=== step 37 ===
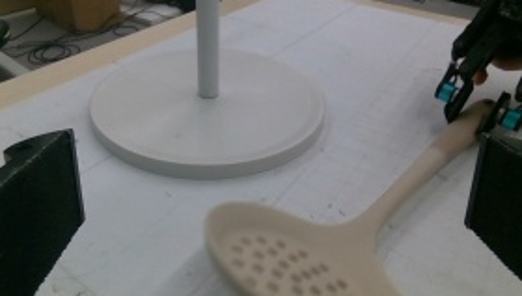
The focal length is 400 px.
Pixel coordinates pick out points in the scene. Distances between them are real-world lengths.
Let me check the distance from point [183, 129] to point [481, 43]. ~10.2 in.
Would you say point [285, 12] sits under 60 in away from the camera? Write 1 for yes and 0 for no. 1
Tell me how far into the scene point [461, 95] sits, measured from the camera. ~13.6 in.
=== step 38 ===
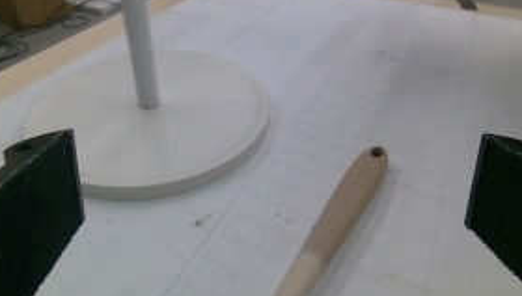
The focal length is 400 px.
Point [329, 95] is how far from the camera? ~15.3 in.
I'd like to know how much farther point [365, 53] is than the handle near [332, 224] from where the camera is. ~8.4 in.
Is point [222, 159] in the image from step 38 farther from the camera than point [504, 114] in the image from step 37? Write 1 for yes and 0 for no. 0
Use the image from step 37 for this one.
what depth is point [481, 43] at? ~13.7 in.
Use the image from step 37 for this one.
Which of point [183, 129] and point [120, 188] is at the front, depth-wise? Point [120, 188].
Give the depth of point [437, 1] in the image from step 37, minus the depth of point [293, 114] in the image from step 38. 116.6 in.
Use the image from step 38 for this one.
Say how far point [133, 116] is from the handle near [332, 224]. ~7.2 in.
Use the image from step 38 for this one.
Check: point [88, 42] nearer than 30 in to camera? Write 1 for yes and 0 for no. 1
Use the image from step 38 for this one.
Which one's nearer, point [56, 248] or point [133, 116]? Point [56, 248].
